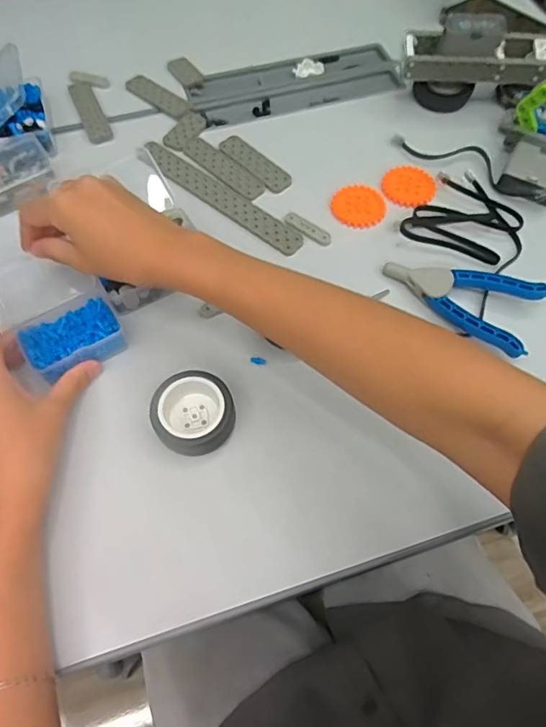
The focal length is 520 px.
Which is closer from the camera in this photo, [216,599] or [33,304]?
[216,599]

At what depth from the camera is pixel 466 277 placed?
0.439 meters

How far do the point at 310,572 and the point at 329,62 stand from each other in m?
0.554

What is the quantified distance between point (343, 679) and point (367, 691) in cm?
2.1

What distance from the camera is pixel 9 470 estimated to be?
33.1cm

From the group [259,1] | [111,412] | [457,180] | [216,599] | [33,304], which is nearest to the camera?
[216,599]

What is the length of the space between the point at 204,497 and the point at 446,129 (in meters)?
0.445

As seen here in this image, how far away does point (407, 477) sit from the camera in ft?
1.227

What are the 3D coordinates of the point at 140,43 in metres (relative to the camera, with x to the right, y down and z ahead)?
(-0.176, -0.426, 0.695)

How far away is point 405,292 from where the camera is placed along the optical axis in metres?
0.451

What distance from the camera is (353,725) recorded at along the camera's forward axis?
392 millimetres

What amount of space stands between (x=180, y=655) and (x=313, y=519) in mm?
198

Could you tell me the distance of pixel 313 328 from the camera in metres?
0.313

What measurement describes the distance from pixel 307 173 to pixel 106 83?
260mm

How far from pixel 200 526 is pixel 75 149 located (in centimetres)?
39.9

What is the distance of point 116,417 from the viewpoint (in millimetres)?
399

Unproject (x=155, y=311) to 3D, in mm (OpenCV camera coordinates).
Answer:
(-100, -44, 444)

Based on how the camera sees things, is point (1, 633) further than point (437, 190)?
No

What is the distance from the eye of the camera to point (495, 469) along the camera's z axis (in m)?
0.275

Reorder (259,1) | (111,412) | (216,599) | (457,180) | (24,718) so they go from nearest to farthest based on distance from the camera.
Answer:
(24,718), (216,599), (111,412), (457,180), (259,1)

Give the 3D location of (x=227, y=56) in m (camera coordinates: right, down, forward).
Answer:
(-0.064, -0.431, 0.733)

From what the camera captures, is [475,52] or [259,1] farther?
[259,1]

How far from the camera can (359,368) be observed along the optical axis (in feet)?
0.998
